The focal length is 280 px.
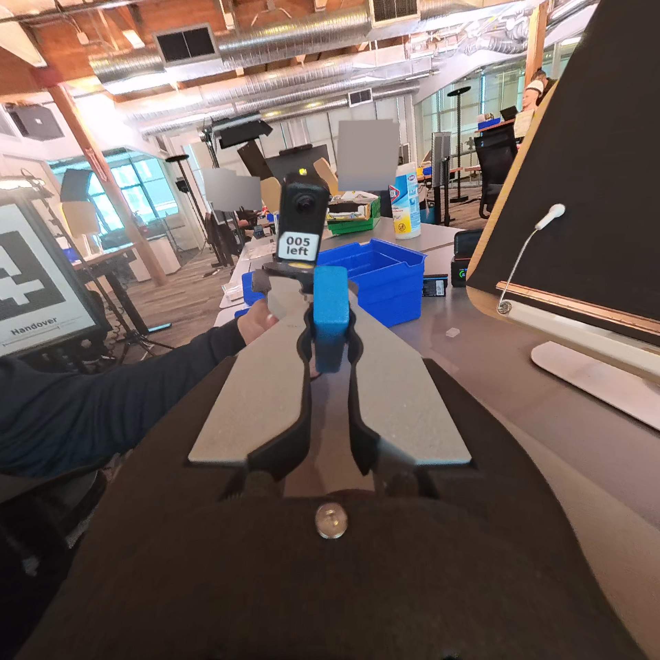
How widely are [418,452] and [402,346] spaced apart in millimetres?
42

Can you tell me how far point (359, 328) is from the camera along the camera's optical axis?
4.35 inches

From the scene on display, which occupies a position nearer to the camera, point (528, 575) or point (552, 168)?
point (528, 575)

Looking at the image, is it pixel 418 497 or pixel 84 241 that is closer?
pixel 418 497

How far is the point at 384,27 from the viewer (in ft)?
12.01

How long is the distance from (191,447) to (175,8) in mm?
5801

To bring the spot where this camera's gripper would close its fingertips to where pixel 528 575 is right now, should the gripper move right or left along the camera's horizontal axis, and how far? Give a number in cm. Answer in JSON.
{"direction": "right", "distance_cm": 3.1}

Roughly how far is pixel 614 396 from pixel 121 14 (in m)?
5.38

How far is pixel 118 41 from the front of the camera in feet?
11.52

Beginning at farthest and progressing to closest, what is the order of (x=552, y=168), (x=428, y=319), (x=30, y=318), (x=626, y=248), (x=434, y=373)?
(x=30, y=318), (x=428, y=319), (x=552, y=168), (x=626, y=248), (x=434, y=373)

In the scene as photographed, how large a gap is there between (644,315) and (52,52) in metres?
5.91

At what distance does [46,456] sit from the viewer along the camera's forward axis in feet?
1.03

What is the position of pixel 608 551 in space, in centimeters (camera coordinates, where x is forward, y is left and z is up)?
(16.3, -16.3, -13.0)

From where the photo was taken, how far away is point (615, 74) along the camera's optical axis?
0.21 meters

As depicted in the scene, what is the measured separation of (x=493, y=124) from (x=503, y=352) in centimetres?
602.9

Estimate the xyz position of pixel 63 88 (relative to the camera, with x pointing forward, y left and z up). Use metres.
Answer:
(3.610, 3.475, 3.153)

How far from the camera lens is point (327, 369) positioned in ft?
0.49

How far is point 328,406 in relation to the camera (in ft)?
1.05

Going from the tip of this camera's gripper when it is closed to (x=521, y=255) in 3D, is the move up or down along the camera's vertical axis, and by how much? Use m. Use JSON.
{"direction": "up", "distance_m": 0.055}

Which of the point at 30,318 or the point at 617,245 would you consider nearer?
the point at 617,245

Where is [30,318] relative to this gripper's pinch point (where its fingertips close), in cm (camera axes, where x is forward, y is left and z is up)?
(43.4, 63.3, 1.1)

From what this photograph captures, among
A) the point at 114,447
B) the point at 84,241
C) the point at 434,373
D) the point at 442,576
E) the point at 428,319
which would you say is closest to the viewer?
the point at 442,576

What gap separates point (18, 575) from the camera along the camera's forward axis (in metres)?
0.30

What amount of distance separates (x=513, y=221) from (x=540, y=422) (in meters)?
0.19

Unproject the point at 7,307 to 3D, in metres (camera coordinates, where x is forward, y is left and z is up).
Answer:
(0.567, 0.659, 0.046)

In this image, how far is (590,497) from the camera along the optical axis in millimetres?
187

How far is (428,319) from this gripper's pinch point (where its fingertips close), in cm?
32.6
